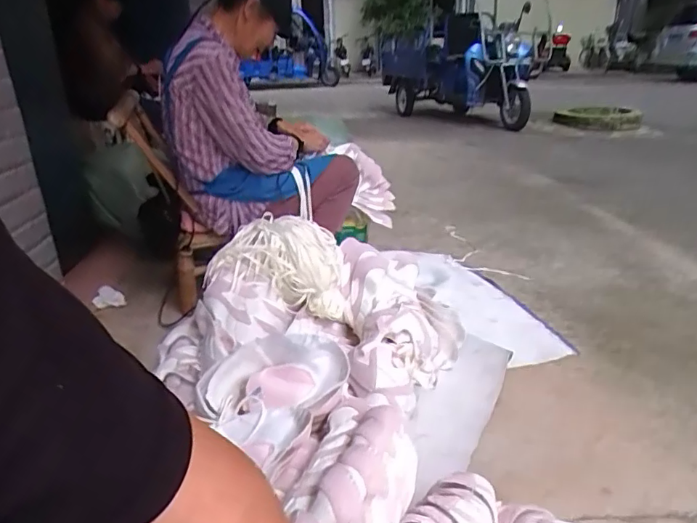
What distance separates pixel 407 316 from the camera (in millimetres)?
1120

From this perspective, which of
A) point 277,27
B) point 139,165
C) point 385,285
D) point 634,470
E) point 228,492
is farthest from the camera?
point 139,165

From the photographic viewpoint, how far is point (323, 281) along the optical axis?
1141 millimetres

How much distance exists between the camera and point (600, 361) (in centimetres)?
133.2

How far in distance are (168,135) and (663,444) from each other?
1311 mm

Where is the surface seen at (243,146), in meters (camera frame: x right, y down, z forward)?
(-0.264, -0.289, 1.329)

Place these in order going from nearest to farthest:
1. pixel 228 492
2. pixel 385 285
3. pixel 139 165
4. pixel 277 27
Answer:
pixel 228 492 < pixel 385 285 < pixel 277 27 < pixel 139 165

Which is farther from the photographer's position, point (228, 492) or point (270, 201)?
point (270, 201)

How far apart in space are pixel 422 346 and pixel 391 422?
424 mm

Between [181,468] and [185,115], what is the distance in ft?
4.03

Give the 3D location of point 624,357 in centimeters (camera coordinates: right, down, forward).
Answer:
(70.2, 24.4, 134.4)

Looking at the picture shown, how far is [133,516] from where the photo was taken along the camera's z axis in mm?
211

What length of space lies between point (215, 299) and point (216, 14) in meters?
0.78

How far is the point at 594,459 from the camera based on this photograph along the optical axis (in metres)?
1.00

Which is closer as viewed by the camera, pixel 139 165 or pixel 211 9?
pixel 211 9

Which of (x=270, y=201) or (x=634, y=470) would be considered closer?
(x=634, y=470)

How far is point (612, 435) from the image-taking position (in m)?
1.06

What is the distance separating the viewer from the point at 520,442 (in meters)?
1.04

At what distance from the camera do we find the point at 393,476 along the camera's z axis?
2.071 feet

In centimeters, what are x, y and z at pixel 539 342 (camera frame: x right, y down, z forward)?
(50.2, 21.2, 138.7)

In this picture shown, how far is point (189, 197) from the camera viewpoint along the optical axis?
1.41m

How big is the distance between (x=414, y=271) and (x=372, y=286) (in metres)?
0.12

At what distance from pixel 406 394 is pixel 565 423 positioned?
0.36 metres
